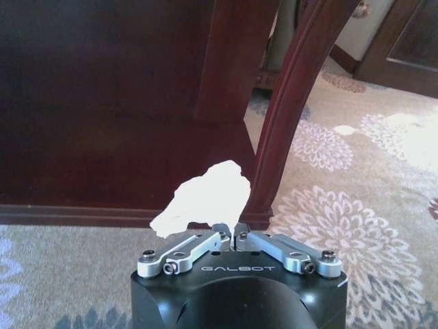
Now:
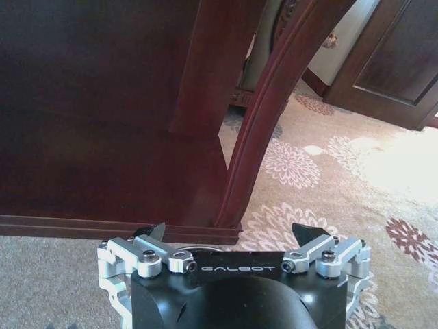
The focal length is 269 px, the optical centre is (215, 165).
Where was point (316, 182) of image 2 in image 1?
[349, 164]
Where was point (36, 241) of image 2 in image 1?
[74, 230]
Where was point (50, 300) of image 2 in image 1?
[91, 285]
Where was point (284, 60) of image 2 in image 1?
[312, 31]
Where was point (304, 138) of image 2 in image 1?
[334, 118]
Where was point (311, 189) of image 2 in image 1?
[344, 171]
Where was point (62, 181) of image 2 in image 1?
[94, 173]
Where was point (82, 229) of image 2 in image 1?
[115, 218]
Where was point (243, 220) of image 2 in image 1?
[273, 205]
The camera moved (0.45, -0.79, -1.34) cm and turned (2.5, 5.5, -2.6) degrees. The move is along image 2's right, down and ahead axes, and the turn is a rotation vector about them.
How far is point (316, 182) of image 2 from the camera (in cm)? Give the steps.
In image 1: (349, 164)
Lens distortion: small
With the camera's turn undone = (349, 164) rotated by (-2.5, -5.5, 2.6) degrees = (318, 181)
Parallax in x = 318 - 316 = 2 px, too small to triangulate
Depth ≈ 113.7 cm
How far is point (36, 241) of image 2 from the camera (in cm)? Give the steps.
In image 1: (74, 230)
Lens distortion: small
With the camera's turn undone = (74, 230) rotated by (-2.5, -5.5, 2.6) degrees = (34, 239)
Parallax in x = 34 - 36 = -2 px, too small to triangulate
Depth ≈ 61.2 cm
